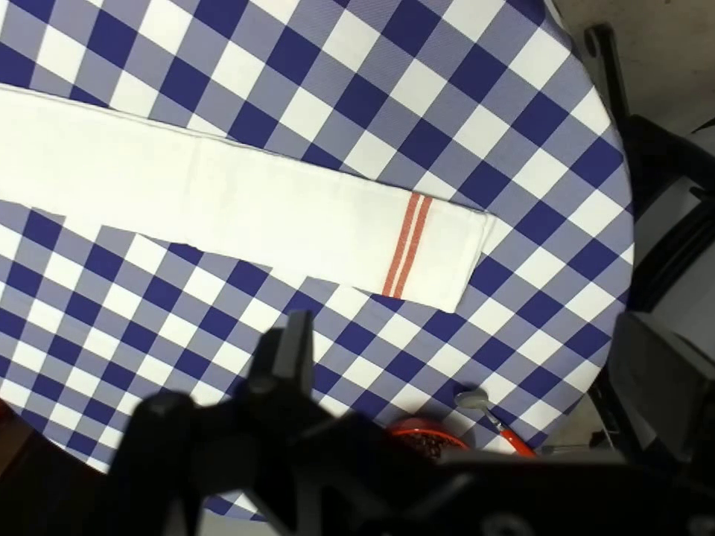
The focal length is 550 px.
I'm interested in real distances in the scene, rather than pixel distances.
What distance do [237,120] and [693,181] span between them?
0.64 m

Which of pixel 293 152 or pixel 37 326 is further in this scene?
pixel 37 326

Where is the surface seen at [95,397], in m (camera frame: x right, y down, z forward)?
(-0.392, 0.194, 0.817)

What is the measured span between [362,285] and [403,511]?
0.60 m

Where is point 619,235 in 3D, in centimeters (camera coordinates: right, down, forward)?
(29.9, -3.7, 62.5)

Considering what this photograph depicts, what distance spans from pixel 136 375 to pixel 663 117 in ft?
4.48

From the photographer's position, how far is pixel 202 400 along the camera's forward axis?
31.67 inches

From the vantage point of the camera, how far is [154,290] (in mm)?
709

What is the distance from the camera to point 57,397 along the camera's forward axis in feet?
2.71

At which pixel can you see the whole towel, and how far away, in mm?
(193,187), 628 mm

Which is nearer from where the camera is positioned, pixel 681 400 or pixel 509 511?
pixel 509 511

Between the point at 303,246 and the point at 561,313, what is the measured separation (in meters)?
0.33

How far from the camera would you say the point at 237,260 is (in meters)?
0.68

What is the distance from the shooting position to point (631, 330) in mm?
152

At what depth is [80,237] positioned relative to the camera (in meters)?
0.68

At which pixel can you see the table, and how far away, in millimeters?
(535, 238), 632 millimeters

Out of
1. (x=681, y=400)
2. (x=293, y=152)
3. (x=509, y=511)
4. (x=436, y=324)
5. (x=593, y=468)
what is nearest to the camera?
(x=509, y=511)

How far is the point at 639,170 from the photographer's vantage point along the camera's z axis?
0.86 metres

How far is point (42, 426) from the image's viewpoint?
0.86 m
